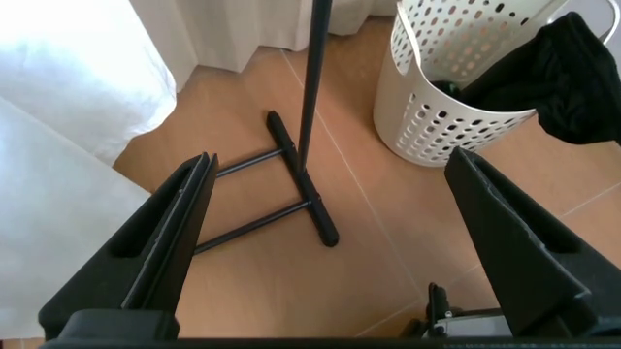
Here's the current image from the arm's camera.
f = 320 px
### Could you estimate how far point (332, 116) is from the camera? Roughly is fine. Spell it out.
Ninety-five centimetres.

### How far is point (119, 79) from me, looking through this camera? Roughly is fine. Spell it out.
Forty-four centimetres.

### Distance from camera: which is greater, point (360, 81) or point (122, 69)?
Point (360, 81).

